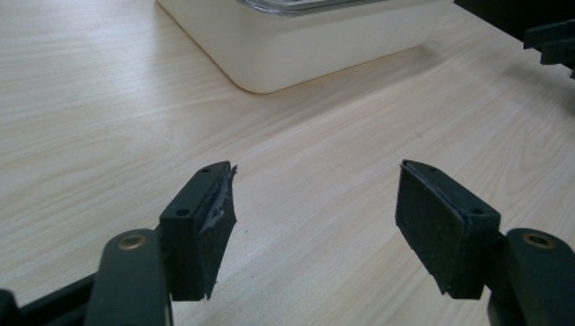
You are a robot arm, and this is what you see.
[request] Tell me how far into the scene the box @ 271,56 sits, measured from the camera. Answer in centimetres. Just the number.
[reply] 20.6
[request] Can you tell how far the spot at pixel 10,125 is from the camera (centimetres)? Just the number.
[reply] 16.9
[request] I want to know how far the spot at pixel 540,167 is from the camera. Answer in centimetres. Just the number.
[reply] 26.8
[request] depth from camera for the spot at pixel 411,230
Answer in centimetres. Just the number.
[reply] 9.2
